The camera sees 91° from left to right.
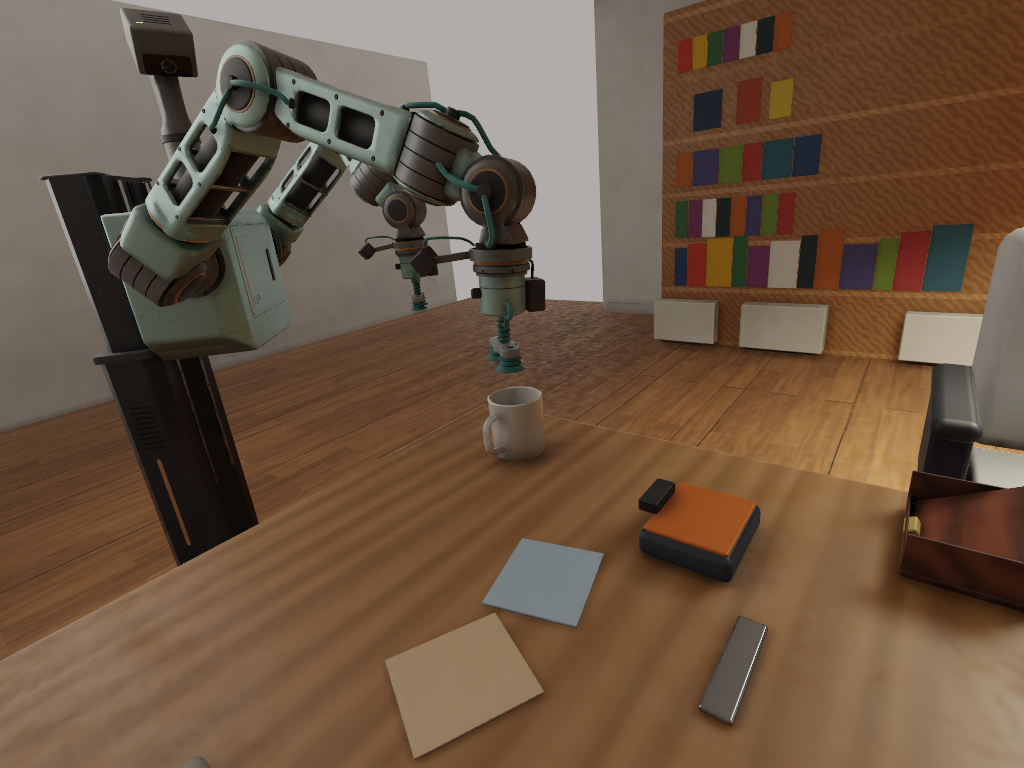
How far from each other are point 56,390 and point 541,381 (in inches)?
134.53

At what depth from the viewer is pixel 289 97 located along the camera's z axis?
0.576 m

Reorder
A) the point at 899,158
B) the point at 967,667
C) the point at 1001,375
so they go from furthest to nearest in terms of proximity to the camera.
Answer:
the point at 899,158, the point at 1001,375, the point at 967,667

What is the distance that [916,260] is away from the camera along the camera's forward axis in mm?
2868

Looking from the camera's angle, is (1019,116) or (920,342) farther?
(920,342)

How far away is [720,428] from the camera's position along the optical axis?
2.472 m

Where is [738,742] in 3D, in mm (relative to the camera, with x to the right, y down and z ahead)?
(164, 259, 366)

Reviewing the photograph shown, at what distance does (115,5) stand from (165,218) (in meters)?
4.365

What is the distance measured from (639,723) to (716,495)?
286mm

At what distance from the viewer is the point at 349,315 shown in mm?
5353

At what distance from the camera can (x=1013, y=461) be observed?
109.4 centimetres

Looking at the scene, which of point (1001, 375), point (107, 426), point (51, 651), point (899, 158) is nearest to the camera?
point (51, 651)

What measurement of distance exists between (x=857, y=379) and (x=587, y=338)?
1.948 m

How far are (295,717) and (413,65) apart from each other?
21.088 ft

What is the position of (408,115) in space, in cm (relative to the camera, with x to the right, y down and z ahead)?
(-10.6, -27.5, 52.0)

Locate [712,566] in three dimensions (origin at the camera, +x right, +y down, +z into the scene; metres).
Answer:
(0.202, 0.184, 0.510)

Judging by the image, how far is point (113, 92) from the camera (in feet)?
11.799

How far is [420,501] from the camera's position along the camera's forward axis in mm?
710

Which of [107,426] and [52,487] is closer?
[52,487]

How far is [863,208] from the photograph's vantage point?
2.944 metres

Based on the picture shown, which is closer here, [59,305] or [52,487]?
[52,487]

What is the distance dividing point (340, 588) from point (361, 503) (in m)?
0.173

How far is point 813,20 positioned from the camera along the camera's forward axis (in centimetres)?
281.6
